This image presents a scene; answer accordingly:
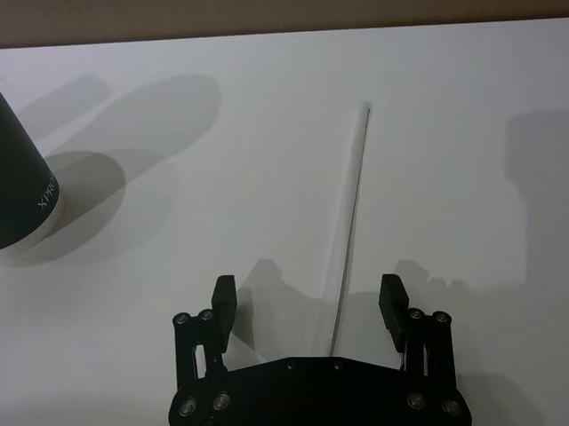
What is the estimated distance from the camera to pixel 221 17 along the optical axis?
0.34 meters

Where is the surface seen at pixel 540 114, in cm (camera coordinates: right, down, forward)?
(18.7, -7.3, 25.5)

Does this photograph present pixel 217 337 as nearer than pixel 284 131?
Yes

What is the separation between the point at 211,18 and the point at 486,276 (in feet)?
1.08

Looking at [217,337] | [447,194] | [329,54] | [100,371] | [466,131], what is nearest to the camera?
[217,337]

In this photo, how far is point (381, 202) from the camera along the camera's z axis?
0.701 feet

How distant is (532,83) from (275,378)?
30.6 centimetres

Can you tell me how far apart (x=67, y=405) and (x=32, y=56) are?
1.140 ft

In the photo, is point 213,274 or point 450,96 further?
point 450,96

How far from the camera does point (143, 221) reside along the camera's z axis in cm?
21.6

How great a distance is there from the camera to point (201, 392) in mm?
105

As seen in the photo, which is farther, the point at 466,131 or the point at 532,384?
the point at 466,131

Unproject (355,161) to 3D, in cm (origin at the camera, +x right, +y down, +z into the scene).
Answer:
(4.7, -3.5, 23.6)

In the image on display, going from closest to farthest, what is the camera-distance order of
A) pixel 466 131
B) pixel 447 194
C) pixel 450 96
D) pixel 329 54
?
pixel 447 194 < pixel 466 131 < pixel 450 96 < pixel 329 54

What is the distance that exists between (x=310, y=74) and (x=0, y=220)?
0.24 meters

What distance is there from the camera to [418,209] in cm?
20.9

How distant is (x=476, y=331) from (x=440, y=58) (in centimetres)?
24.6

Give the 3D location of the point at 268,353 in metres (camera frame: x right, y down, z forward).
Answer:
(-0.008, 0.066, 0.164)

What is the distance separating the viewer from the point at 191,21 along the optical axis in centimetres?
34.3

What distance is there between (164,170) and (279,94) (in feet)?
0.37

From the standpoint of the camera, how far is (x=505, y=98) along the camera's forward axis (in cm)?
26.8

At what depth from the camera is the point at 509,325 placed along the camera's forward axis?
0.542ft

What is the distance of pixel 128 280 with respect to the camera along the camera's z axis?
0.630 ft
